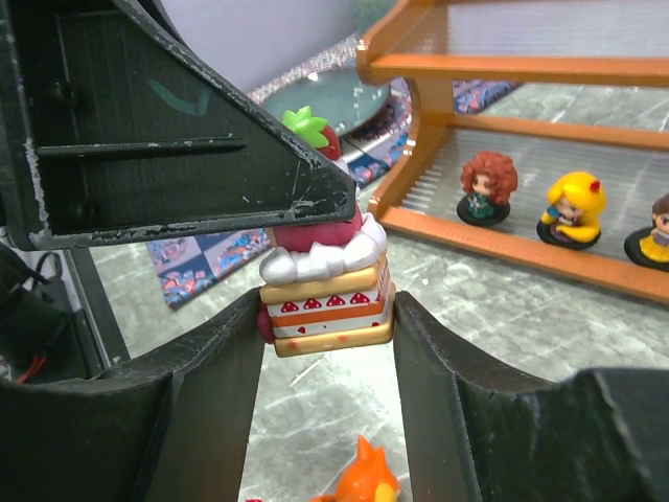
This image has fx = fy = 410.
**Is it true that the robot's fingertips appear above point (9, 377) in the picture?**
Yes.

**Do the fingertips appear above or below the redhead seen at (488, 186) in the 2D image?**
Below.

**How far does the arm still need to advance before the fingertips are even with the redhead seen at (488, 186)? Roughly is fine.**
0.18 meters.

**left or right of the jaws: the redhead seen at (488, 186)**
Right.

